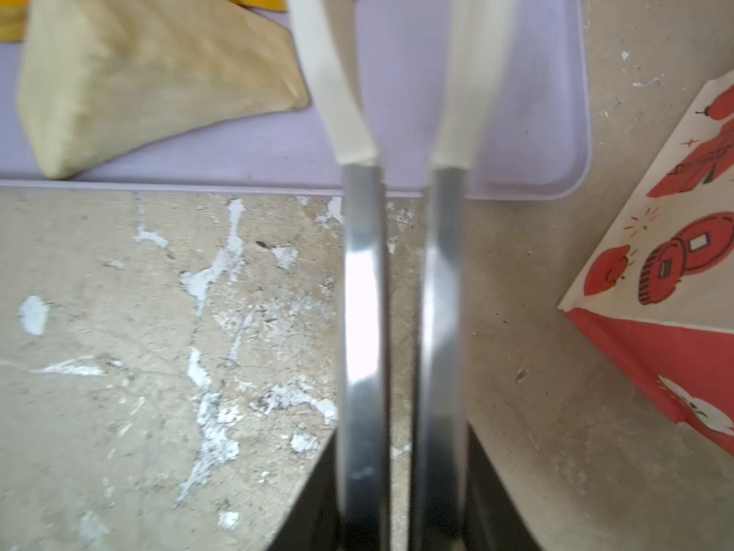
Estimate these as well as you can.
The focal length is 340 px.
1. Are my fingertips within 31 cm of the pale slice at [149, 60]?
yes
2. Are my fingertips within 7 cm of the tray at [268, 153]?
no
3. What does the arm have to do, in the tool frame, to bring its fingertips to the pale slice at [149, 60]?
left by 9.8 cm, up by 8.8 cm and forward by 8.4 cm
